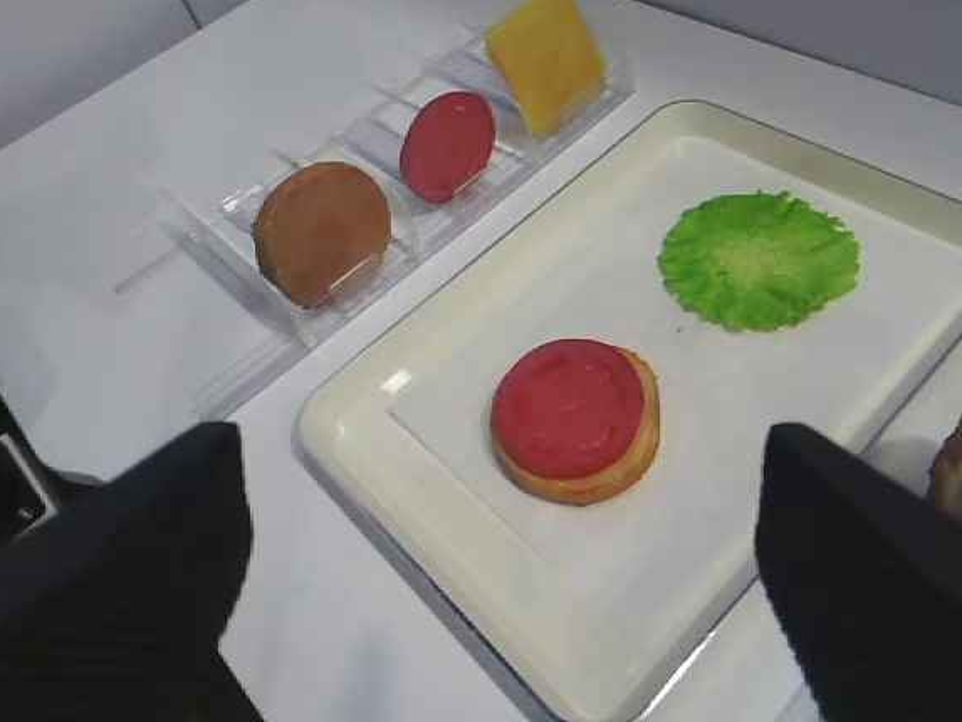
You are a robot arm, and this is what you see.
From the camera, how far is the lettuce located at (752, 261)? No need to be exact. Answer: It's roughly 20in from the lens.
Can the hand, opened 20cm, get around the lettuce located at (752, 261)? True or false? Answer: true
